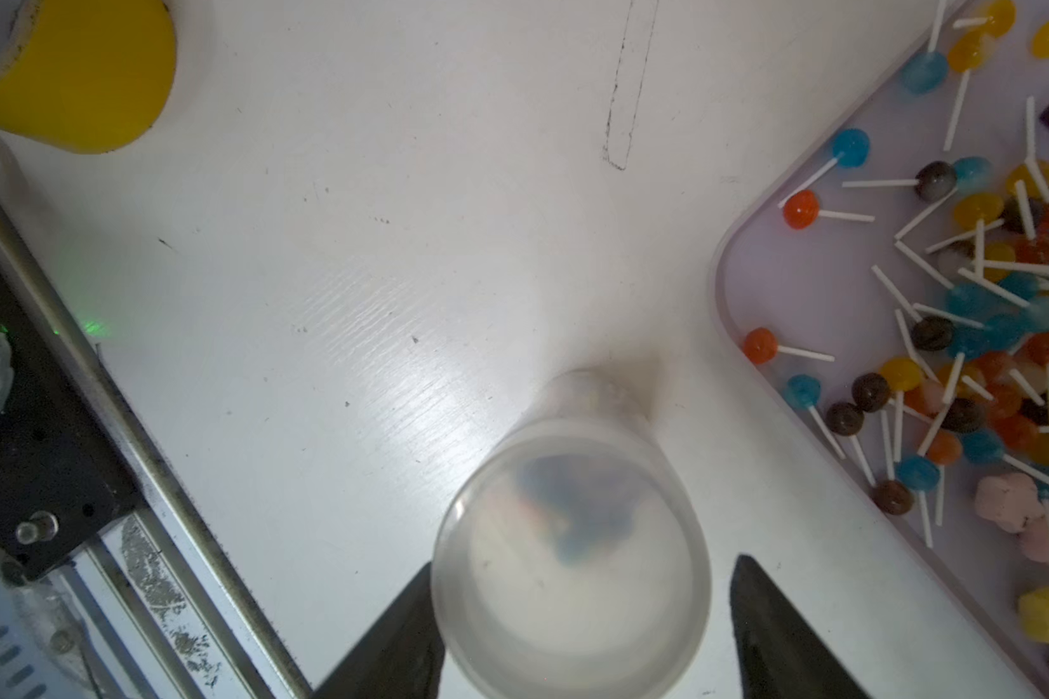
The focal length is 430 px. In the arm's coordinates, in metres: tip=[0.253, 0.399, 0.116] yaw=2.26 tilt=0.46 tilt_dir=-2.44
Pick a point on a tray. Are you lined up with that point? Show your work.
Tray: pixel (794, 281)
Going straight down, the gripper lands at: (581, 587)
Gap right in the image ≈ 0.093 m
Gap up in the image ≈ 0.076 m
Image right, in the arm's axes = (cos(yaw), sin(yaw)) = (cos(2.26), sin(2.26)) = (-0.636, 0.772)
Image up, in the arm's axes = (-sin(yaw), cos(yaw)) = (-0.772, -0.636)
Move = gap right · image right + gap up · image up = 0.093 · (-0.636, 0.772) + 0.076 · (-0.772, -0.636) = (-0.118, 0.023) m
New position = tip + move = (0.253, 0.399) + (-0.118, 0.023) = (0.135, 0.422) m
Length of the move = √((-0.118)² + 0.023²) = 0.120 m
Lined up (within 0.02 m)? 0.120 ≥ 0.02, so no
